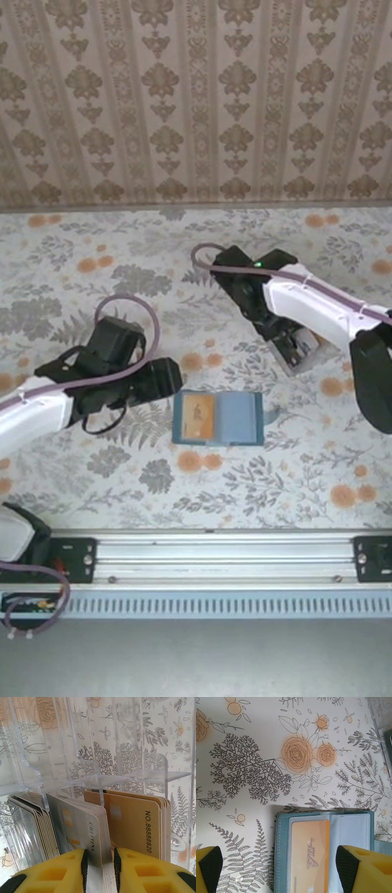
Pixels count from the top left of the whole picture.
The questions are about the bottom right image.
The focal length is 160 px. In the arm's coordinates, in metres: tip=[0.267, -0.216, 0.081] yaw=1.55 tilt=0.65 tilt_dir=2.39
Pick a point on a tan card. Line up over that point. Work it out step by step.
Tan card: at (309, 856)
Where the gripper would land: (246, 831)
Error right in the image ≈ 0.066 m
Error up in the image ≈ -0.032 m
Image right, in the arm's axes = (cos(yaw), sin(yaw)) = (cos(1.55), sin(1.55)) = (0.021, 1.000)
Image up, in the arm's axes = (-sin(yaw), cos(yaw)) = (-1.000, 0.021)
Move = error right * image right + error up * image up = 0.066 * (0.021, 1.000) + (-0.032) * (-1.000, 0.021) = (0.033, 0.065) m
New position = tip + move = (0.267, -0.216) + (0.033, 0.065) = (0.300, -0.151) m
Distance to move = sqrt(0.033^2 + 0.065^2) = 0.073 m
Lined up before moving (within 0.02 m)? 0.073 >= 0.02, so no
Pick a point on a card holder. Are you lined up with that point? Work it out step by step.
Card holder: at (323, 848)
Where the gripper would land: (246, 831)
Error right in the image ≈ 0.086 m
Error up in the image ≈ -0.026 m
Image right, in the arm's axes = (cos(yaw), sin(yaw)) = (cos(1.55), sin(1.55)) = (0.021, 1.000)
Image up, in the arm's axes = (-sin(yaw), cos(yaw)) = (-1.000, 0.021)
Move = error right * image right + error up * image up = 0.086 * (0.021, 1.000) + (-0.026) * (-1.000, 0.021) = (0.028, 0.085) m
New position = tip + move = (0.267, -0.216) + (0.028, 0.085) = (0.295, -0.131) m
Distance to move = sqrt(0.028^2 + 0.085^2) = 0.089 m
Lined up (within 0.02 m)? 0.089 >= 0.02, so no
